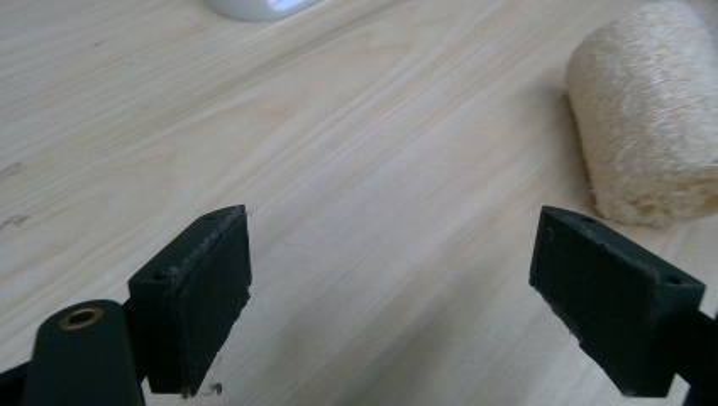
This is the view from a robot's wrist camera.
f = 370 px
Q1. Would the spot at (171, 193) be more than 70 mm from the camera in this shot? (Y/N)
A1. Y

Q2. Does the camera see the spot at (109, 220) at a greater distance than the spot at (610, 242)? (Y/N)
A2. Y

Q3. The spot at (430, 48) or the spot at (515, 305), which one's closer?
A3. the spot at (515, 305)

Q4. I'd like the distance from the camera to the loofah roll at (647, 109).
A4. about 127 mm

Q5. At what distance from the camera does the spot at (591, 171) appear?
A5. about 146 mm

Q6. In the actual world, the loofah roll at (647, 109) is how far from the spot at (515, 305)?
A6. about 83 mm

